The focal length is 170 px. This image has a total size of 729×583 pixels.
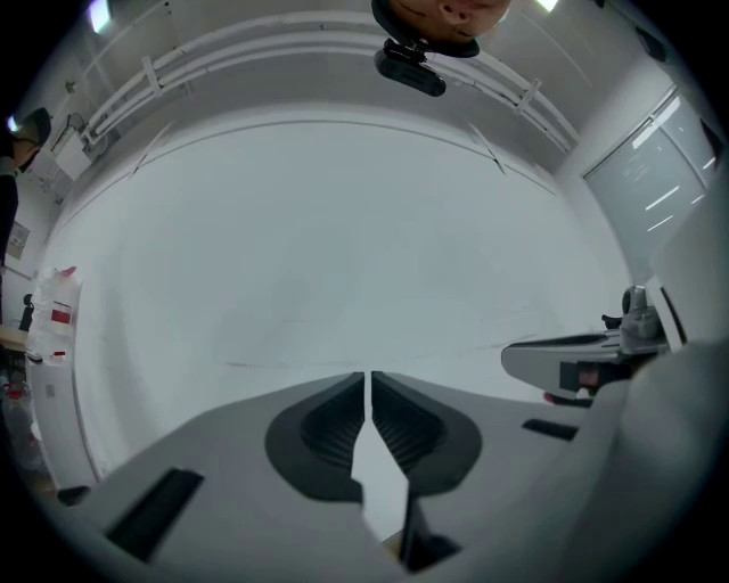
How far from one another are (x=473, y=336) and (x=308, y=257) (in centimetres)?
51.9

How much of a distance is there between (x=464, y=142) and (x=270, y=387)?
1513 millimetres

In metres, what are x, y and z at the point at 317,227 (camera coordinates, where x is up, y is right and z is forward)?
(0.186, -0.142, 0.469)

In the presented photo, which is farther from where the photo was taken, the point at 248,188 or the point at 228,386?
the point at 248,188

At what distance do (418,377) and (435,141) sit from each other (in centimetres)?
112.6

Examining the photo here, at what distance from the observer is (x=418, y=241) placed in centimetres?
50.6

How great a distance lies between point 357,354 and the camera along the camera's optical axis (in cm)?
39.3

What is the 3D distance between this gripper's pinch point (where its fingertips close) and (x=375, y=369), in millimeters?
310

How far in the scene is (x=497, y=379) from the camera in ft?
1.38

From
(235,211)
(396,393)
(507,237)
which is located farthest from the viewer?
(507,237)

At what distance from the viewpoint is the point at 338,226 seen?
0.48 meters

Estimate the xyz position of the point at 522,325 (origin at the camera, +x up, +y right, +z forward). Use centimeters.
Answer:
(-12.3, 56.4, 49.0)

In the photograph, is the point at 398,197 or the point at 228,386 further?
the point at 398,197

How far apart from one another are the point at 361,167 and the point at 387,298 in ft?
1.67

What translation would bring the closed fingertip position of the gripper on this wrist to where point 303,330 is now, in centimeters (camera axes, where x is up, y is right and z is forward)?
(-4.1, -15.7, 27.9)

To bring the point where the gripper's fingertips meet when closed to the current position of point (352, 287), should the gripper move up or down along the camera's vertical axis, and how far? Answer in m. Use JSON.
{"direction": "up", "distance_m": 0.063}

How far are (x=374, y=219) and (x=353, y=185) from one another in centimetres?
16.2

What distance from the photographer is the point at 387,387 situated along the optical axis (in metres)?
0.09

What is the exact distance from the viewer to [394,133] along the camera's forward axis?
689mm

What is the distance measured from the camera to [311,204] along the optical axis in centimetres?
48.9

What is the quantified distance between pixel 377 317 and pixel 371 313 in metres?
0.02

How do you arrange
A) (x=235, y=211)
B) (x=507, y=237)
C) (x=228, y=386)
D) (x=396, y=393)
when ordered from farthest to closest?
(x=507, y=237) → (x=235, y=211) → (x=228, y=386) → (x=396, y=393)

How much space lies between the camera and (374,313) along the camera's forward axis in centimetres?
42.6

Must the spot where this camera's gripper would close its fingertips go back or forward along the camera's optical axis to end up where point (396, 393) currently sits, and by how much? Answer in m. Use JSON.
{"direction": "back", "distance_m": 0.026}

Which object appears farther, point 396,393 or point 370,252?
point 370,252

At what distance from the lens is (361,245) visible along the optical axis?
18.64 inches

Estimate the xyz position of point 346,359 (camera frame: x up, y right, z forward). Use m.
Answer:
(-0.161, -0.046, 0.386)
